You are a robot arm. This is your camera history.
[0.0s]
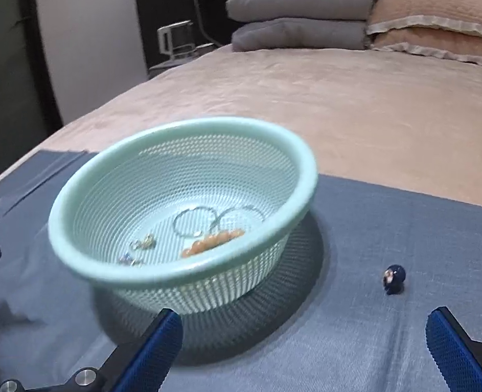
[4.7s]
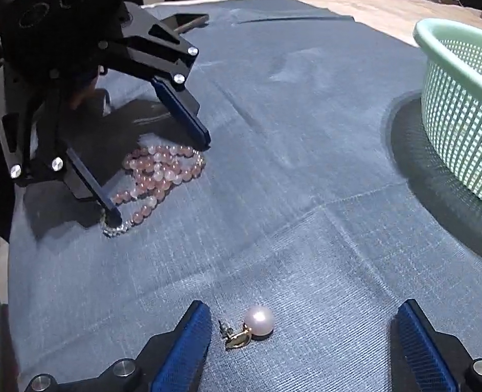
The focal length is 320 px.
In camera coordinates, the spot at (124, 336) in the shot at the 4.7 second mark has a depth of 4.8 inches.
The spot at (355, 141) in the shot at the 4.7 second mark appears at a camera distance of 7.9 inches.
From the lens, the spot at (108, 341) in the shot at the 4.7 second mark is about 4.7 inches away.
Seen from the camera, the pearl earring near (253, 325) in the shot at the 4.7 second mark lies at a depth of 4.5 inches.
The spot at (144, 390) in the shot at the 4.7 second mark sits 2.6 inches from the camera.
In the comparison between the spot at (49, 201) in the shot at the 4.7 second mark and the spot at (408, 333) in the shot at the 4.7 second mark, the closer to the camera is the spot at (408, 333) in the shot at the 4.7 second mark.
